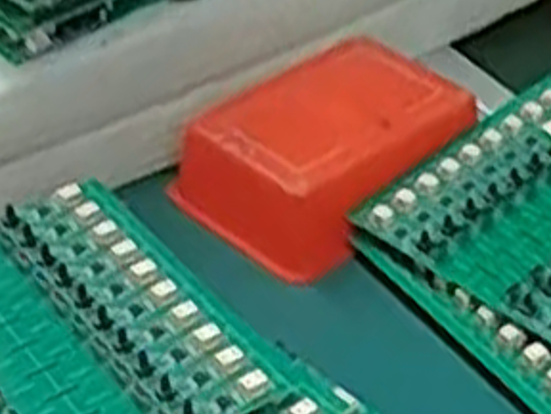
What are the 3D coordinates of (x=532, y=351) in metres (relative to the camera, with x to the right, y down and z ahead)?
(0.101, 0.056, 0.530)

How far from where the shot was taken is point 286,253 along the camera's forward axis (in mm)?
592

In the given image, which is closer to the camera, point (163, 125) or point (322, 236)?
point (322, 236)

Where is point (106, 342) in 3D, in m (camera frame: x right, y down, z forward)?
(-0.058, 0.047, 0.467)

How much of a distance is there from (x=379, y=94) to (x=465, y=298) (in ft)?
0.384

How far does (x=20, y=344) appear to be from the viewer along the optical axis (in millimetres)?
465

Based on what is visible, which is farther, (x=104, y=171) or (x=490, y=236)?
(x=104, y=171)

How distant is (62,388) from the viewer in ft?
1.478

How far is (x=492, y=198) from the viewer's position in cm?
59.3

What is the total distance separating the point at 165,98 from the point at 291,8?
0.259ft

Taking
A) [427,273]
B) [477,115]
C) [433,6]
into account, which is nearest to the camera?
[427,273]

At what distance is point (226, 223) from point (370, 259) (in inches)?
2.57

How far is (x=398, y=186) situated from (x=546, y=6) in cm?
22.5

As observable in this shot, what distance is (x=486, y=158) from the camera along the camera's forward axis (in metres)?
0.613

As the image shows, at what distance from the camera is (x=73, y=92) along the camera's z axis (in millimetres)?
605

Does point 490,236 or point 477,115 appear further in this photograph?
point 477,115

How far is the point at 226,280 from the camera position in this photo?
60.3 cm

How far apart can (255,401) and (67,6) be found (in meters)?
0.246

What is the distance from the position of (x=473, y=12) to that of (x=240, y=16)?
151 mm

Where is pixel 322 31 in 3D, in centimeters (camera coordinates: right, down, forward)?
(2.3, -8.7, 68.1)

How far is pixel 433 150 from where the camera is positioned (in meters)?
0.619

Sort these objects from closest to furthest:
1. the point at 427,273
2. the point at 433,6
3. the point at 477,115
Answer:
the point at 427,273 < the point at 477,115 < the point at 433,6

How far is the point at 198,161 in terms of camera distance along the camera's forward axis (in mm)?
616
